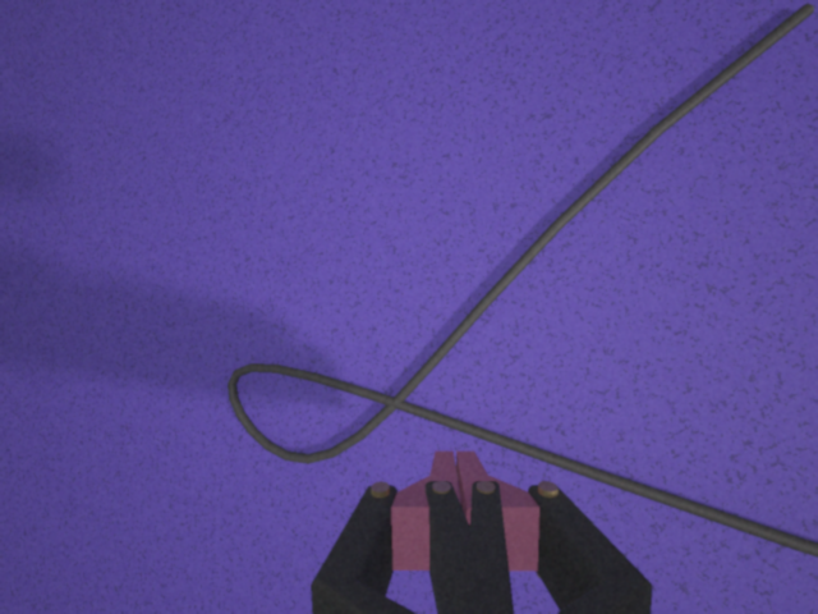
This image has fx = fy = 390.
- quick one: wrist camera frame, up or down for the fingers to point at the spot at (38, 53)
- I'd say up.
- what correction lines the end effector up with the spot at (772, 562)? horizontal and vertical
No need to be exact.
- 107 mm to the right and 34 mm down should do it.
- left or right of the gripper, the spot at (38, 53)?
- My answer: left.
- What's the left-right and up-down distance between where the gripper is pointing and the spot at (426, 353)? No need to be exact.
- Approximately 8 mm to the left and 25 mm up.
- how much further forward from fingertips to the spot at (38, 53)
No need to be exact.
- Roughly 169 mm.
